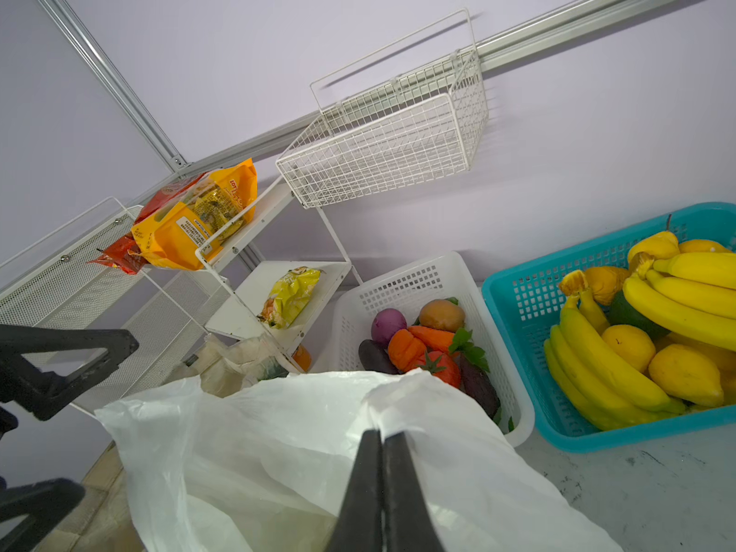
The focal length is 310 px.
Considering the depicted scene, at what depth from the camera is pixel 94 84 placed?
67.5 centimetres

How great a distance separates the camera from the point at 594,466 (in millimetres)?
365

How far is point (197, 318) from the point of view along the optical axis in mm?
671

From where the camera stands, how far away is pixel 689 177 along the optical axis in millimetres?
404

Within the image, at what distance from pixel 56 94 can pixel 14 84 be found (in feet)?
0.18

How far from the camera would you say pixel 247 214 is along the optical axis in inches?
17.96

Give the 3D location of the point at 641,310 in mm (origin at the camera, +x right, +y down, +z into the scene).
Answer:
(317, 37, 347)

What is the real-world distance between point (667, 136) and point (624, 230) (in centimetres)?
12.4

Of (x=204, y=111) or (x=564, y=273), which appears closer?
(x=564, y=273)

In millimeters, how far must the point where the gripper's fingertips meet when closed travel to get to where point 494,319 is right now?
387

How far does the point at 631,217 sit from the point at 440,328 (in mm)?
340

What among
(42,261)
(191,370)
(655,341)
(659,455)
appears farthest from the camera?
(42,261)

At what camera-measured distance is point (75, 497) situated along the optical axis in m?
0.13

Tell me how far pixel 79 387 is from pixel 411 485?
0.24 meters

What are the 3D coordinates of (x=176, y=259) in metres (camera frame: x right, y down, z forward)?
(-0.240, -0.020, 0.400)

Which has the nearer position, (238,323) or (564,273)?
(564,273)

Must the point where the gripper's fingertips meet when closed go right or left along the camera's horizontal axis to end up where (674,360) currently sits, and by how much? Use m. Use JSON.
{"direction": "right", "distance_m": 0.330}

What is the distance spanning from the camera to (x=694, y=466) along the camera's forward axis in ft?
1.08

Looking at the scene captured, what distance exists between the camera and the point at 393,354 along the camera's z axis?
0.53m

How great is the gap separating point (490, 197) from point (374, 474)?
1.769 ft

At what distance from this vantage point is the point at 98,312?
1.890 ft

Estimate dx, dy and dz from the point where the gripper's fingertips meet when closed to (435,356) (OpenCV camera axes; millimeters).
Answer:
(104, 69, 390)

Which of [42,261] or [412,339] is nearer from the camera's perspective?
[412,339]

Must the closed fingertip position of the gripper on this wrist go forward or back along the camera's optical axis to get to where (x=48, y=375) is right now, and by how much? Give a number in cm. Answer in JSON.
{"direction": "forward", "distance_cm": 10.9}

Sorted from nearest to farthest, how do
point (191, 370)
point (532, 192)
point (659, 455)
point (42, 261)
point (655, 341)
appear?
point (659, 455)
point (655, 341)
point (191, 370)
point (532, 192)
point (42, 261)

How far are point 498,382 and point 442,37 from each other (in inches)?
17.41

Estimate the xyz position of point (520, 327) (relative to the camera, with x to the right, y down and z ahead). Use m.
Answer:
(0.260, 0.081, 0.519)
